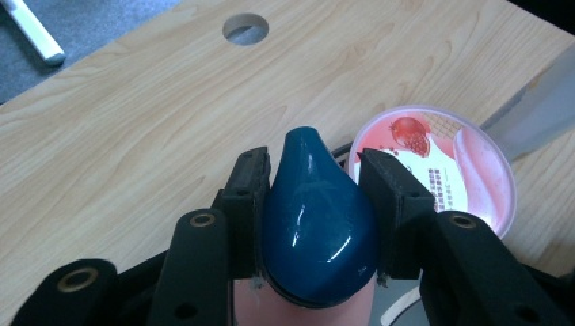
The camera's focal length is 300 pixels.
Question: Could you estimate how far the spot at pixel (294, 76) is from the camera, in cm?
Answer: 29.0 centimetres.

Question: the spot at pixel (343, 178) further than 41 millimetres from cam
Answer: Yes.

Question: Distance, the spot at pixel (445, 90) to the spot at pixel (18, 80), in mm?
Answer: My estimate is 1429 millimetres.

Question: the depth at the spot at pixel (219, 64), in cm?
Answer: 29.6 centimetres, roughly.

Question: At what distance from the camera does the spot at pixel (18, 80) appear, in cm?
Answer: Maybe 108.9 centimetres.

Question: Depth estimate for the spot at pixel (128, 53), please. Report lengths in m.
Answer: 0.301 metres or so.

